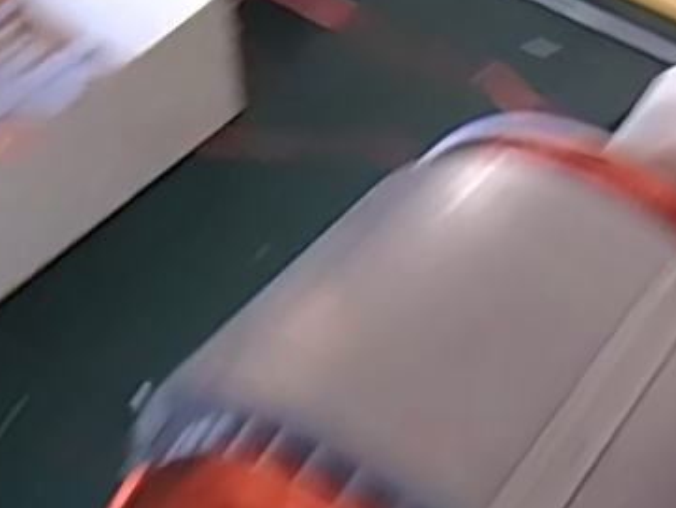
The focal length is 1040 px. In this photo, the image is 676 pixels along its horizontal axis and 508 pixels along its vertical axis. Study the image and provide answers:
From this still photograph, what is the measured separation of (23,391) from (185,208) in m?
0.123

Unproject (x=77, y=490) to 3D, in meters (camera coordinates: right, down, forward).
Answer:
(-0.117, 0.106, 0.468)

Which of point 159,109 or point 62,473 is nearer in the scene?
point 62,473

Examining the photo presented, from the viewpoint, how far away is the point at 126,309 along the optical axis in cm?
50.4

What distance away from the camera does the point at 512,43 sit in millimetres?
656

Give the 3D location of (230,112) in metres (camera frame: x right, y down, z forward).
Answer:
(-0.060, -0.078, 0.580)

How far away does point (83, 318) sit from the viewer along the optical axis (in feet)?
1.629

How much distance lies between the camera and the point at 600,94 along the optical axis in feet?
2.072

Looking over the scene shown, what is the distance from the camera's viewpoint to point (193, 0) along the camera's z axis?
55.5 centimetres

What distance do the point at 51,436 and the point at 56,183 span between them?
119mm

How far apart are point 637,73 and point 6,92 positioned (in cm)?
37.7

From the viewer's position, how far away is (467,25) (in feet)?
2.218

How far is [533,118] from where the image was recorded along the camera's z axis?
309mm

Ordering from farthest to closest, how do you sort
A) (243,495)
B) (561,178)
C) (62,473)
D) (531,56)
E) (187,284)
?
(531,56) > (187,284) > (62,473) > (561,178) > (243,495)

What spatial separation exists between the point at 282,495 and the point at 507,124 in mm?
145

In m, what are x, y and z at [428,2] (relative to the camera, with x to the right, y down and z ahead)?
(0.061, -0.169, 0.699)

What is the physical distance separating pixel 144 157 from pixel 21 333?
11.3cm

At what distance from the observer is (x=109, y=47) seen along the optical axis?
2.084ft

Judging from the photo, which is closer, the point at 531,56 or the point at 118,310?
the point at 118,310

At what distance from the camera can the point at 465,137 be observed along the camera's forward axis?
12.30 inches

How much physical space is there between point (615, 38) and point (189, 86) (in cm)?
27.5

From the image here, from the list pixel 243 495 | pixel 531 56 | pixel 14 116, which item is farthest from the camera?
pixel 531 56

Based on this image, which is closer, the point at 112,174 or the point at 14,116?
the point at 112,174
